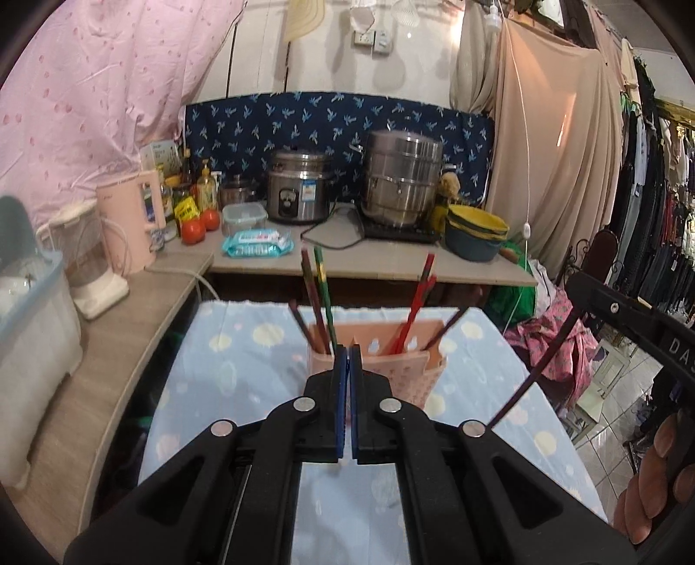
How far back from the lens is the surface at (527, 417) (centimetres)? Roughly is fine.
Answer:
35 centimeters.
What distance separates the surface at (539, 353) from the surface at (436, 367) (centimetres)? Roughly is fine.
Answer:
83 centimeters.
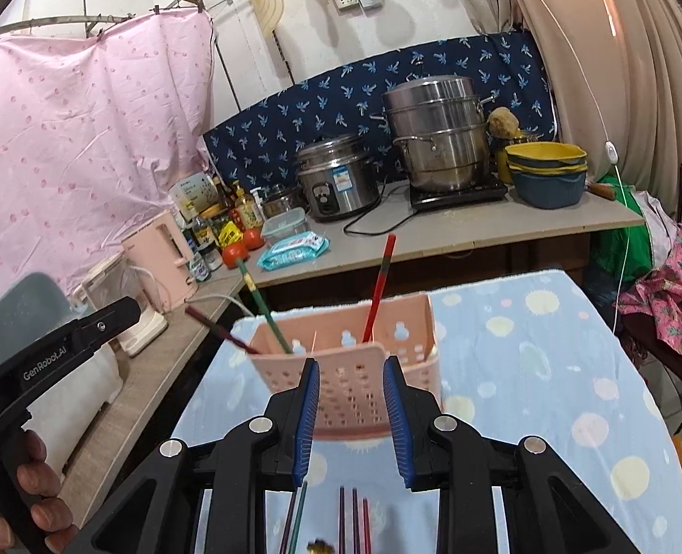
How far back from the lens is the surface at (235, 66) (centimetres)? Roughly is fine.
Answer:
106 centimeters.
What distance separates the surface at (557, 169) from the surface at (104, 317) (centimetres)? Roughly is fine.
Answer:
80 centimeters.
